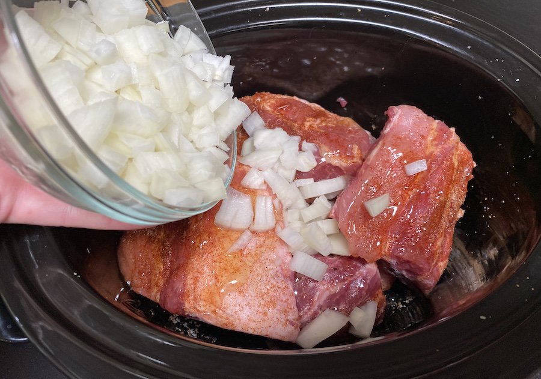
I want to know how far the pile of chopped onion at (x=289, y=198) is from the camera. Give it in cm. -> 36.0 centimetres
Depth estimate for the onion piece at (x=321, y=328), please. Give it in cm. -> 33.5 centimetres
